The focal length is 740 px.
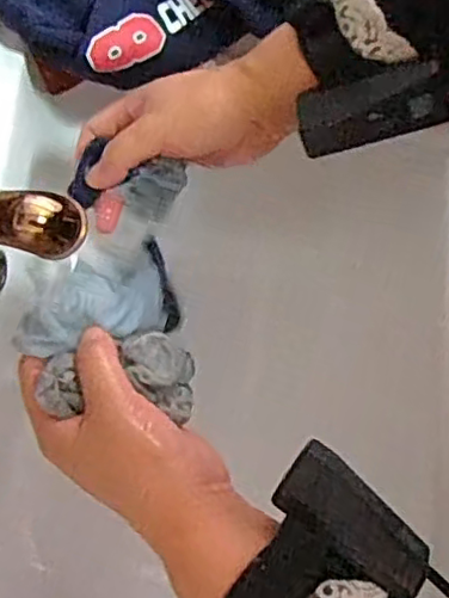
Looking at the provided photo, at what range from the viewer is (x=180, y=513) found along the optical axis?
0.353 meters

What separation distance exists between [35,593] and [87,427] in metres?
0.189

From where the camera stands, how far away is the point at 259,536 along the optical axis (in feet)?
1.170

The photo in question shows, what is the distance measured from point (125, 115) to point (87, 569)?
29.7 centimetres

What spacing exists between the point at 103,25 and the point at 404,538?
362 mm

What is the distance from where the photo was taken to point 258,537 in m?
0.356

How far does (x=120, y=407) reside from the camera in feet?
1.184

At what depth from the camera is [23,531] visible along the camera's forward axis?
501 mm

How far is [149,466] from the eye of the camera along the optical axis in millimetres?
356

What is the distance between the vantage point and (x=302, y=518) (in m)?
0.358

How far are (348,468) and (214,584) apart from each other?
8.0 cm

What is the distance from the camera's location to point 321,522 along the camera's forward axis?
14.07 inches

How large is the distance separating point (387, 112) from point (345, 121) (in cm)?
2.0

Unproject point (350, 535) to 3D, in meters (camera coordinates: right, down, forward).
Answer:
(0.055, 0.103, 0.355)

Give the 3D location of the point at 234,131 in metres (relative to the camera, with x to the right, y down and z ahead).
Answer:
(0.005, -0.093, 0.405)

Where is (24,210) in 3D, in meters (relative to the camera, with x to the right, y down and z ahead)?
(-0.089, -0.039, 0.321)

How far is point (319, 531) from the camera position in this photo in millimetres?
355
